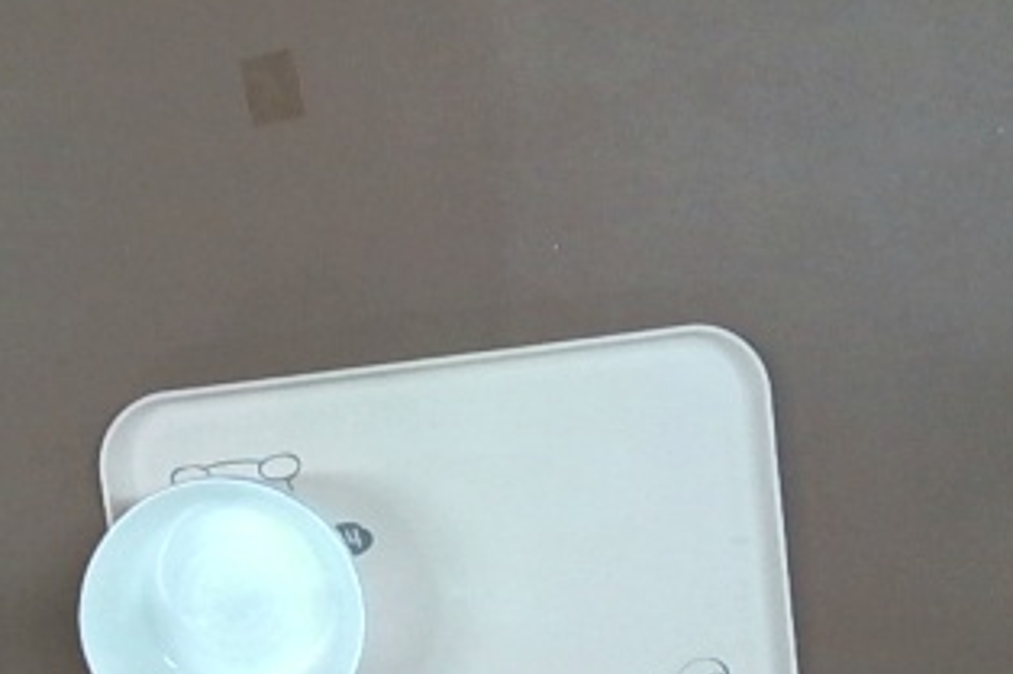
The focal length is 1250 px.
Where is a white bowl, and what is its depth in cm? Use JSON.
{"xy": [224, 591], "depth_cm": 56.1}
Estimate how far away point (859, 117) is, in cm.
56.3
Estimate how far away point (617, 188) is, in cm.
56.4
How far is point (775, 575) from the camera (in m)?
0.582
